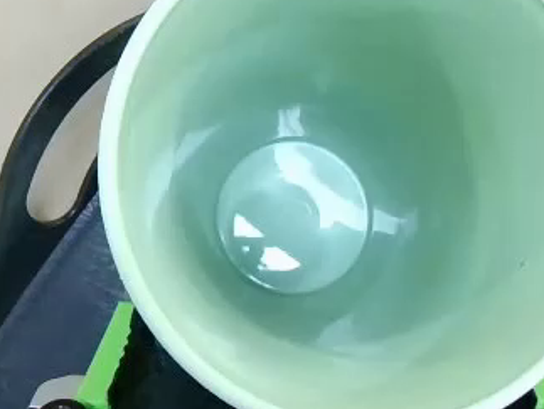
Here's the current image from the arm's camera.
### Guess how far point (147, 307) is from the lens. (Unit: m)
Roughly 0.085 meters from the viewpoint.

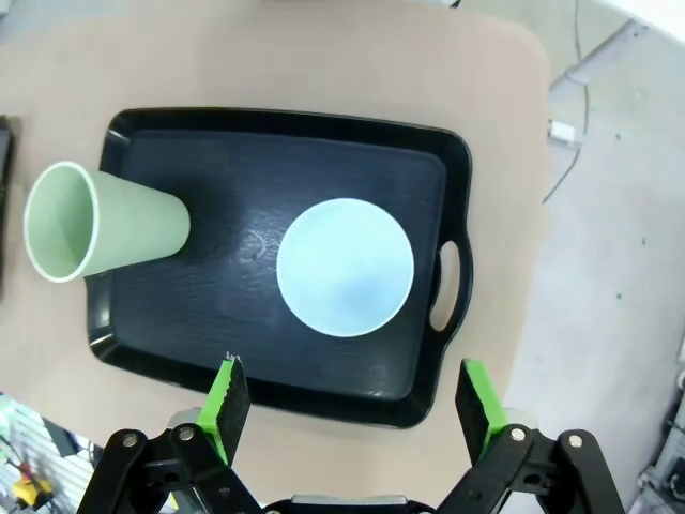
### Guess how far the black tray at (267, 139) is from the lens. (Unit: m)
Roughly 0.374 meters from the viewpoint.

